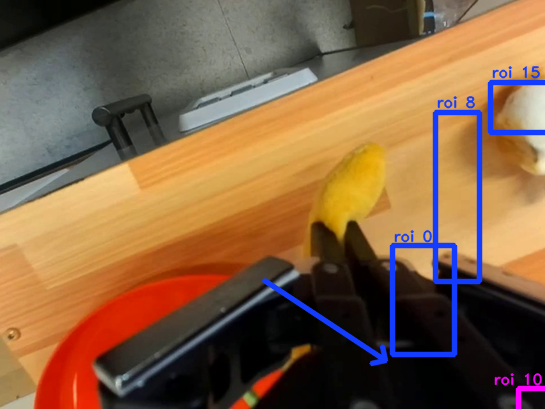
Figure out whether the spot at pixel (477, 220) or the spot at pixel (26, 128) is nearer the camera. spot at pixel (477, 220)
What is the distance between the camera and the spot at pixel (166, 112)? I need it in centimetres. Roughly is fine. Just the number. 77
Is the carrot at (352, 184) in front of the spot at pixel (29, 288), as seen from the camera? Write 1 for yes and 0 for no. 1
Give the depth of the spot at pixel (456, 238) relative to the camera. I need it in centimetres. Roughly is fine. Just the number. 24
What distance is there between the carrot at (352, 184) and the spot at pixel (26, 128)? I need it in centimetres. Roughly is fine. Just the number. 76
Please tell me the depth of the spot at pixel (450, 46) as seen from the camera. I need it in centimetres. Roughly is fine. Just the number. 20
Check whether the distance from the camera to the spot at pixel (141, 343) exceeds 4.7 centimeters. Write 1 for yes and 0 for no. 1
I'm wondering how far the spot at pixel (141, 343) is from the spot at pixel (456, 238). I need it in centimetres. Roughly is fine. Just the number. 20
